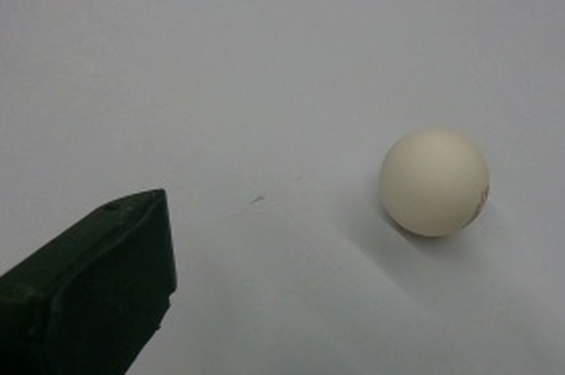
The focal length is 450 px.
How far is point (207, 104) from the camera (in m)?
0.196
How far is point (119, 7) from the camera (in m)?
0.229
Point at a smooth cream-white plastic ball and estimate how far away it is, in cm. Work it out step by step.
Pixel: (433, 168)
Edges: (380, 182), (488, 182)
Size in the image = 488 - 380 = 108 px
Actual size ≈ 3.7 cm
Distance = focal length · actual size / size in the image = 450 · 3.7 / 108 = 15.4 cm
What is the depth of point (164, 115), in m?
0.189
